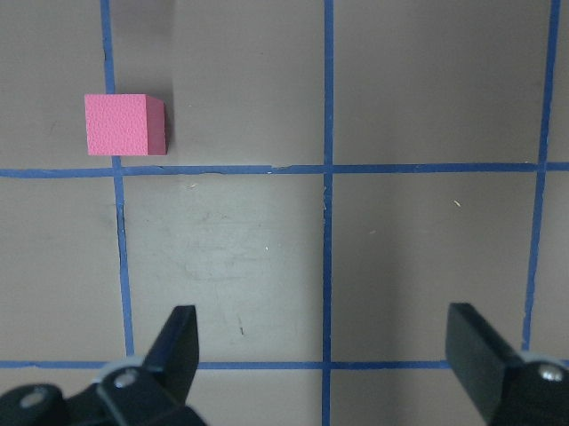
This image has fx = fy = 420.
[request] Which horizontal and vertical shift centers the end effector on the pinkish-red block?
[reply] 18.0 centimeters to the left / 7.2 centimeters up.
[request] Along the approach direction, how far is the pinkish-red block past the fingertips?
[reply] 26.5 centimeters.
